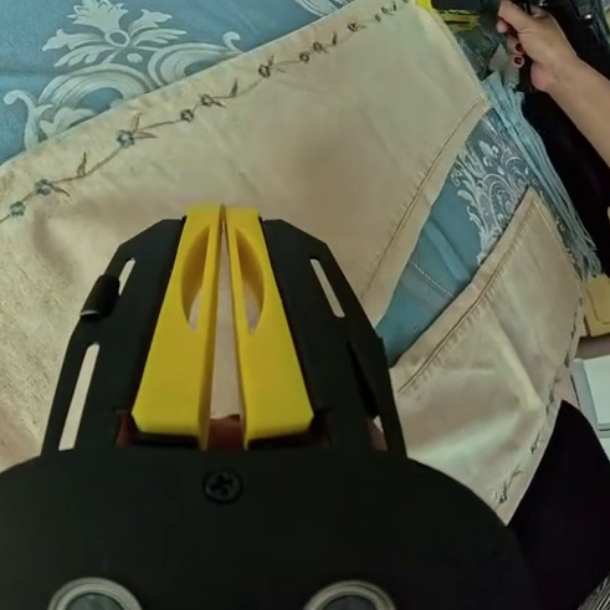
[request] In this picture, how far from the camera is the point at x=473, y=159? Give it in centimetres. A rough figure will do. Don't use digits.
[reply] fifty-seven centimetres
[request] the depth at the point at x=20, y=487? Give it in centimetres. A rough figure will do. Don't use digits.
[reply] four centimetres
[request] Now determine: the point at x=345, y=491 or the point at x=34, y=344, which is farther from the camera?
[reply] the point at x=34, y=344
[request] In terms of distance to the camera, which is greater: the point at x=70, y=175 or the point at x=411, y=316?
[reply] the point at x=411, y=316
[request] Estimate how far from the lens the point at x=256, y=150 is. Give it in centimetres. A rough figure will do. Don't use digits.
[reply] thirty-six centimetres
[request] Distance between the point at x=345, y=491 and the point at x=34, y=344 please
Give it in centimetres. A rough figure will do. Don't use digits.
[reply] twenty-seven centimetres
